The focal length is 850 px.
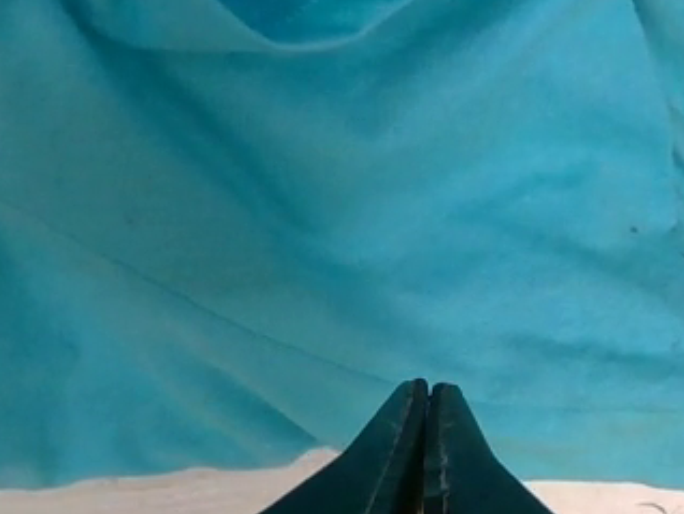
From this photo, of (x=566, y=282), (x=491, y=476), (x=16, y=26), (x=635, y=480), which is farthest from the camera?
(x=635, y=480)

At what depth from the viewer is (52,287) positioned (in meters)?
0.186

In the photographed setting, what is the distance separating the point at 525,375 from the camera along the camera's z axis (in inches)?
7.27

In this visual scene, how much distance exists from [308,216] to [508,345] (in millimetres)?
52

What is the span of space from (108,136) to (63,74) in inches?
0.53

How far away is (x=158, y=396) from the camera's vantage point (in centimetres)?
19.7

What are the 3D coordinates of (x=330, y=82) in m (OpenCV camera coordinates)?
(-0.002, -0.034, 0.168)

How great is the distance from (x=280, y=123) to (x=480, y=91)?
0.040m

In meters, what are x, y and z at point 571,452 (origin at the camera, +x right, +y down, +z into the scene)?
(0.056, 0.048, 0.199)

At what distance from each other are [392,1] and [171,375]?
0.305 ft

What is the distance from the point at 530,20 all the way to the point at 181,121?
2.79 inches

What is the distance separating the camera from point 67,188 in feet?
0.572

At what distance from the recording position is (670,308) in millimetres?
186

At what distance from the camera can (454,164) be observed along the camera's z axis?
0.583 feet

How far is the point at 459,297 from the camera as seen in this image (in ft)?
0.597

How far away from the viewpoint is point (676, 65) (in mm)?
185

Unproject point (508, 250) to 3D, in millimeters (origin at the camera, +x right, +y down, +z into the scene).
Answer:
(37, -1, 182)

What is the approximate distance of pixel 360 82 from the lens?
0.168 metres

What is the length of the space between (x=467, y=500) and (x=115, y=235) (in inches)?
4.31

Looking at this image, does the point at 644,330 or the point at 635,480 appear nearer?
the point at 644,330

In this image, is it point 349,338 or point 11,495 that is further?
point 11,495

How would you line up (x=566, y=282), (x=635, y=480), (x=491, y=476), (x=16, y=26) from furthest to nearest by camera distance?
(x=635, y=480) → (x=566, y=282) → (x=16, y=26) → (x=491, y=476)
